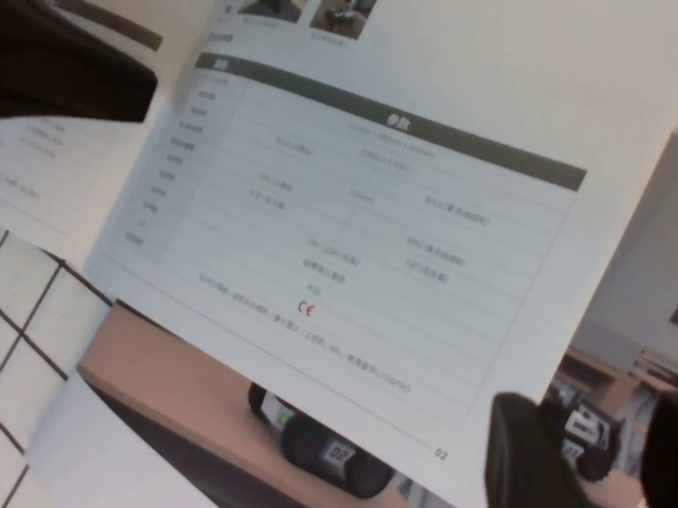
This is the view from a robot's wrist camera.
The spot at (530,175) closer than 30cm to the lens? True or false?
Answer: true
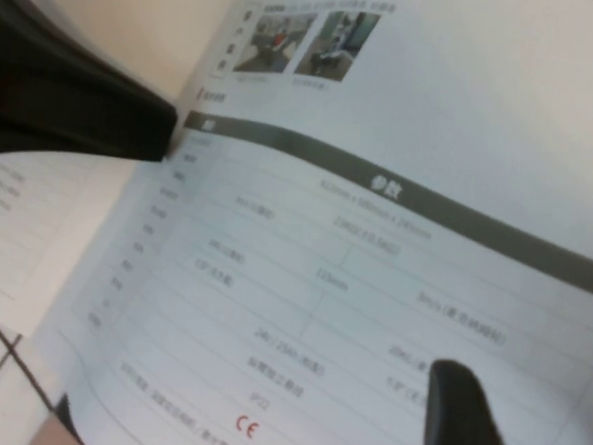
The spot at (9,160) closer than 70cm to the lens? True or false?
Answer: true
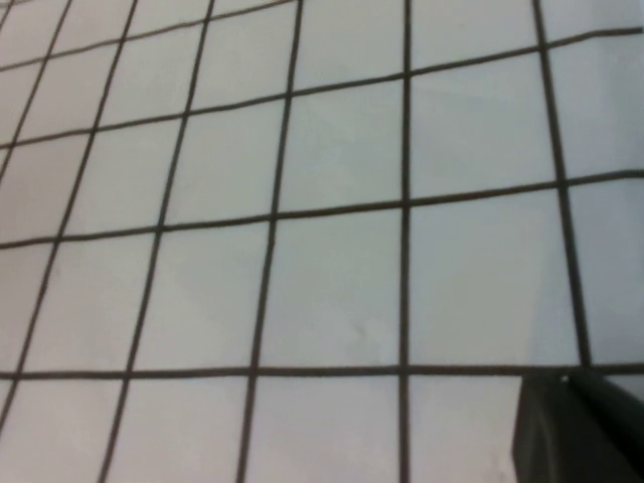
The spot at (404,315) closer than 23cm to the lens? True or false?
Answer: true
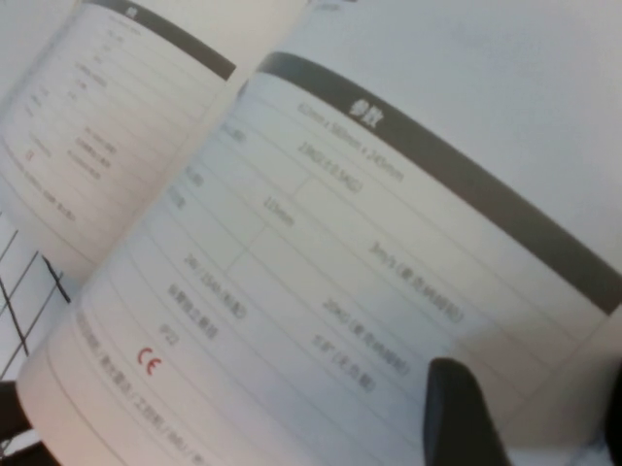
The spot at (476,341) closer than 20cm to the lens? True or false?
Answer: true
